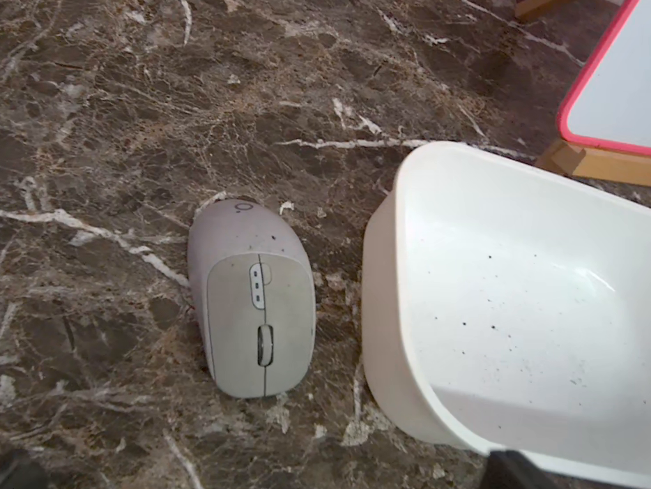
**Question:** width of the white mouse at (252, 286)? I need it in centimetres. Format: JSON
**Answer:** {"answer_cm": 6.2}

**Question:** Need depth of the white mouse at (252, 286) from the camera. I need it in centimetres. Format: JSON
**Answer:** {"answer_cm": 23.6}

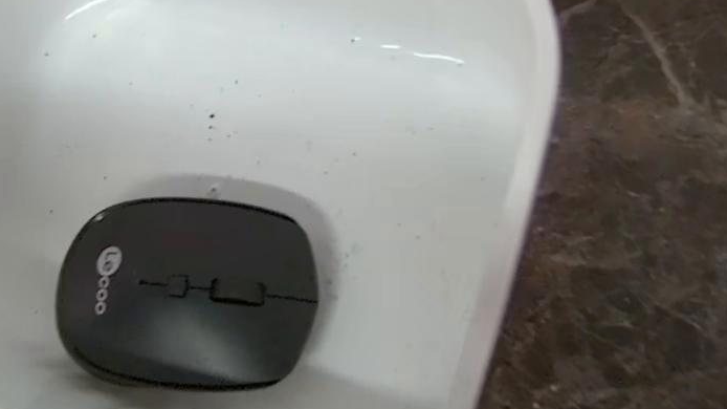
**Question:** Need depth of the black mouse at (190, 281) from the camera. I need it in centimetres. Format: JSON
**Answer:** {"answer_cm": 22.9}

